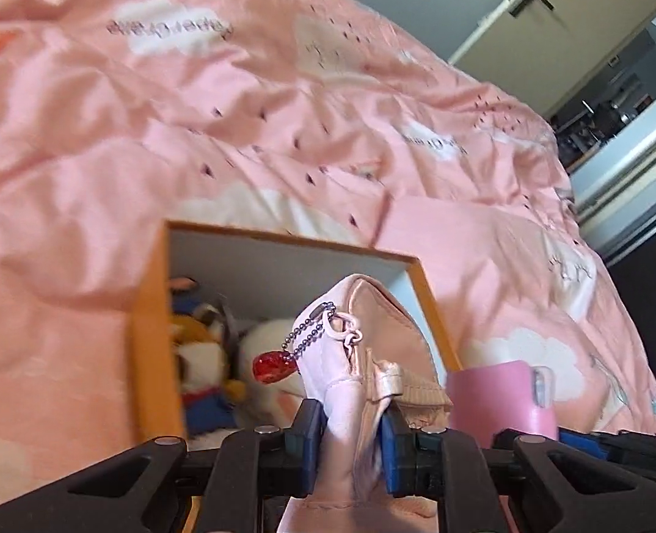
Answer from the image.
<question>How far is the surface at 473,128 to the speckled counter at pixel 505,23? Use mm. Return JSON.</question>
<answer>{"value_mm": null}</answer>
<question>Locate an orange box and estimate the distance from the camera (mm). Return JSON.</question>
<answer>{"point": [148, 322], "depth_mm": 261}</answer>
